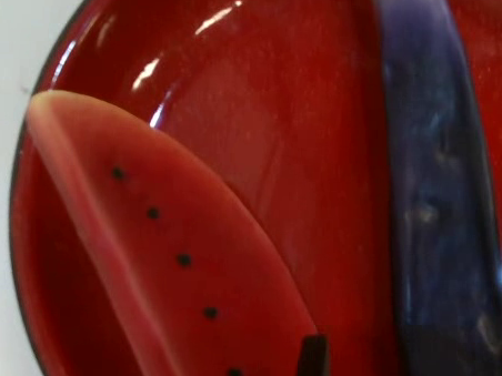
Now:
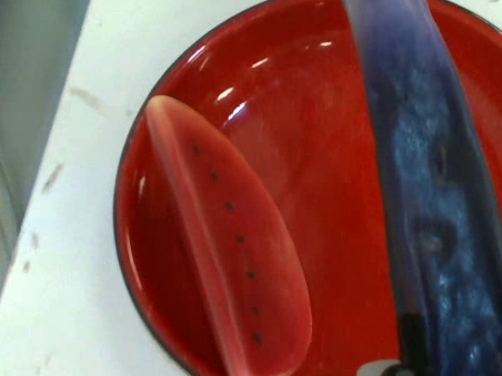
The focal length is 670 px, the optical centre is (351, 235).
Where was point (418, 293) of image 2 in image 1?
moved
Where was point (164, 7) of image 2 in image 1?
out of view
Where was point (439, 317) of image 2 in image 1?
moved
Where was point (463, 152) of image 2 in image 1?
moved
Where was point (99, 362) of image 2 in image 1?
out of view
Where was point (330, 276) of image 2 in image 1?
[353, 315]
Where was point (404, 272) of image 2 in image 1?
moved
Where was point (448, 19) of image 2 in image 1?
out of view
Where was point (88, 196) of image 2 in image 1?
out of view
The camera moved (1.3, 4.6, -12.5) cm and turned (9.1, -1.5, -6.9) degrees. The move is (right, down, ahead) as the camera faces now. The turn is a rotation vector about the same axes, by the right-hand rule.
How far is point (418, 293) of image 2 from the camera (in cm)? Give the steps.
In image 1: it moved, so can't triangulate
Depth by eye ≈ 17.3 cm
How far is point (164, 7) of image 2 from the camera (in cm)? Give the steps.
In image 1: out of view, so can't triangulate
Depth by eye ≈ 43.2 cm
